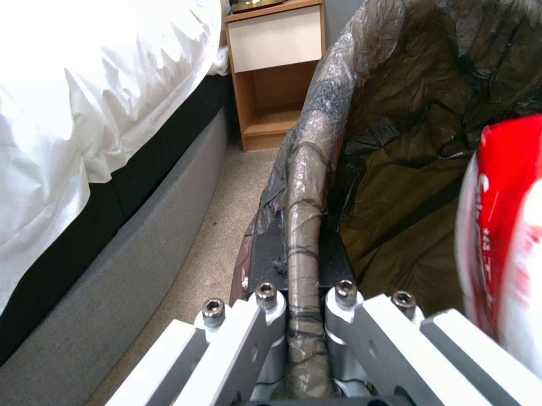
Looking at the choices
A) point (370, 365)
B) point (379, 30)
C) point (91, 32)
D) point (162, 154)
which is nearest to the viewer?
point (370, 365)

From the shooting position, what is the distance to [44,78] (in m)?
0.35

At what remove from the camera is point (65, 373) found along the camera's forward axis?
462mm

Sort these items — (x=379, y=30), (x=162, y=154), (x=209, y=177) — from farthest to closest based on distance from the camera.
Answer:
1. (x=209, y=177)
2. (x=162, y=154)
3. (x=379, y=30)

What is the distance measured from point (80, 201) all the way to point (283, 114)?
1.04 metres

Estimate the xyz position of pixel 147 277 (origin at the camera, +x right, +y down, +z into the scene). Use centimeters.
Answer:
(-28.4, 12.5, 63.3)

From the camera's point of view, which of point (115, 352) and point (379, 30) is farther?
point (115, 352)

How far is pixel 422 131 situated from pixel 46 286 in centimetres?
52.5

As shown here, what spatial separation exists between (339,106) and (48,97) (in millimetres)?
403

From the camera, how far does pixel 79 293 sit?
1.553ft

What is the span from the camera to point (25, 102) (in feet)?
1.07

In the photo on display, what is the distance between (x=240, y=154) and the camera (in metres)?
1.21

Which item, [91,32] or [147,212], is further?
[147,212]

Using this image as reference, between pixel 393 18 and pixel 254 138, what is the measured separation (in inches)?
43.64

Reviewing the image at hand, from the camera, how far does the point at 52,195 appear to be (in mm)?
350

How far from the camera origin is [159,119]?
630 millimetres

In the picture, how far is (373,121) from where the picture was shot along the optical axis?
17.8 centimetres

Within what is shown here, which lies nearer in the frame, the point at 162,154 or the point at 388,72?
the point at 388,72

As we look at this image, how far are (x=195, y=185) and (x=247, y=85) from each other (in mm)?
549

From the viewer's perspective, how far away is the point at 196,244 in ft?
2.77

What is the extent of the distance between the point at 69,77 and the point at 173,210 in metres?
0.38

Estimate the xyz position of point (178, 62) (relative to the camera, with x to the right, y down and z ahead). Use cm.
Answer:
(-22.9, -26.9, 68.3)

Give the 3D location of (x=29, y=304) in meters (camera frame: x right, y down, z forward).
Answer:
(-0.352, 0.109, 0.397)
